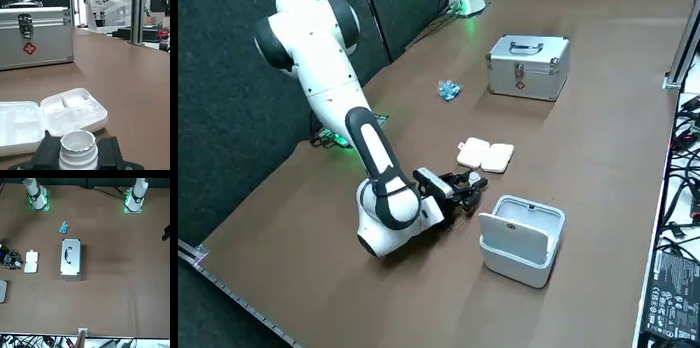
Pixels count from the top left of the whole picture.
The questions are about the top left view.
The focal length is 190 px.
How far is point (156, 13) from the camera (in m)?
5.13
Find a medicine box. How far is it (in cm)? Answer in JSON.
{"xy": [37, 121], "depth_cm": 24.6}
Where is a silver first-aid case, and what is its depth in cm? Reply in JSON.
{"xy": [23, 36], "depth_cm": 49.7}
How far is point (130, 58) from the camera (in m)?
0.60
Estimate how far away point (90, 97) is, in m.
0.28
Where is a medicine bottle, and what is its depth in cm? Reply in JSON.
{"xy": [77, 163], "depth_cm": 11.9}
